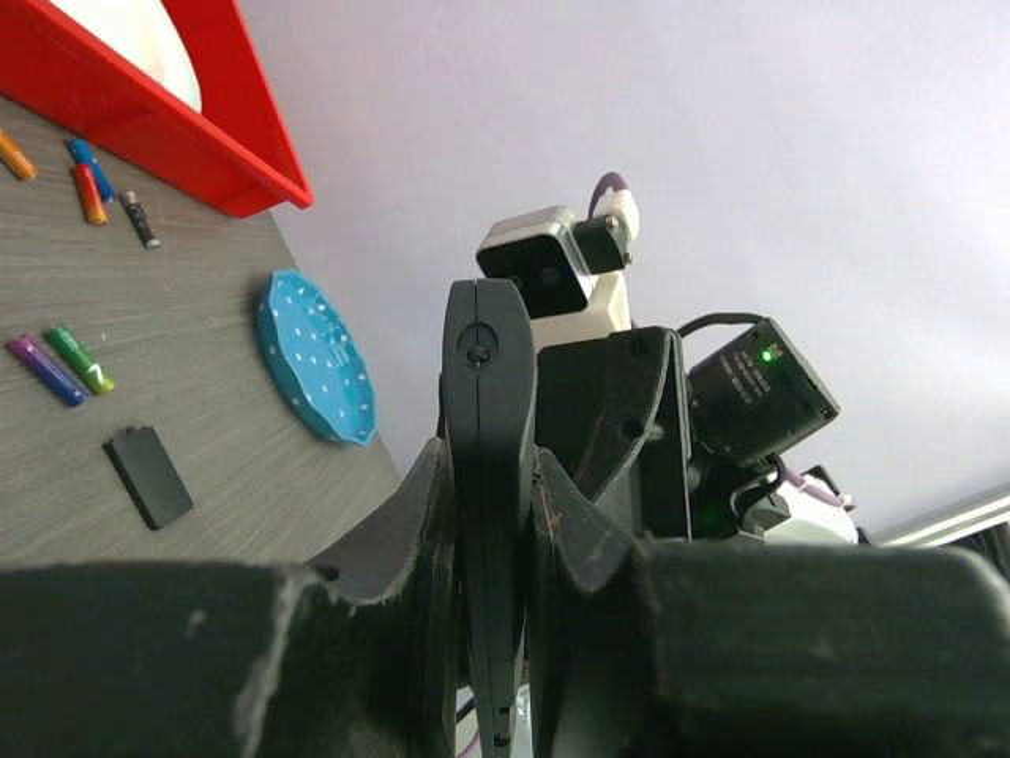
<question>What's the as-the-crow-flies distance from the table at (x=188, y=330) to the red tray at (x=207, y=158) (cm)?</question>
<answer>14.4 cm</answer>
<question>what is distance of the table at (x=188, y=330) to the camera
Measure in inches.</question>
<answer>18.2 in</answer>
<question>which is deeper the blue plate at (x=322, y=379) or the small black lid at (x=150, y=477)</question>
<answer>The blue plate</answer>
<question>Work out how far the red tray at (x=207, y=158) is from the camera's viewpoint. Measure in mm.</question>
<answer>493 mm</answer>
